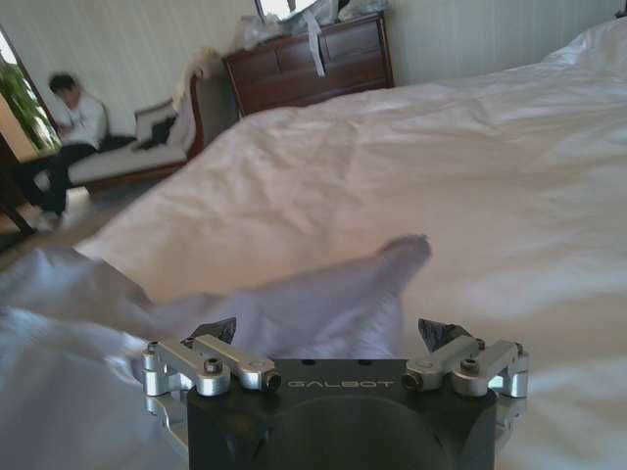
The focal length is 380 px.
The spot at pixel 189,314 — depth?

11.8 inches.

how far away is the spot at pixel 210,36 from the spot at pixel 264,199

122.9 inches.

Which one is closer up, the spot at pixel 264,199 or the spot at pixel 46,126?

The spot at pixel 264,199.

